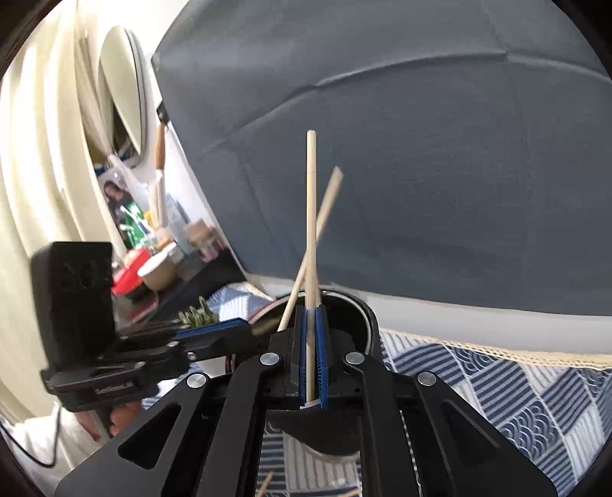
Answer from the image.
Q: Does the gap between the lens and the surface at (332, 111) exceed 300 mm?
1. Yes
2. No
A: 2
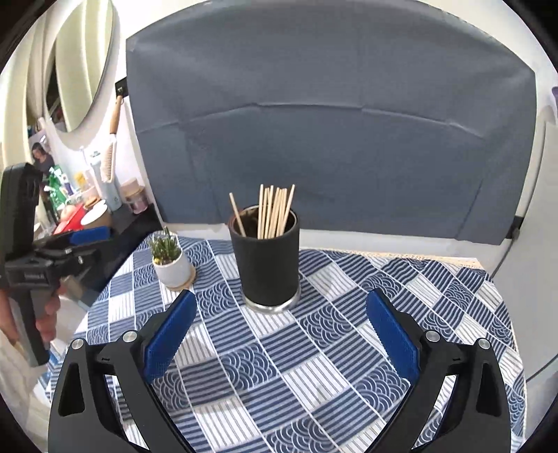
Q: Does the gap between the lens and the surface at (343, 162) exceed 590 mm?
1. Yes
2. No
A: 2
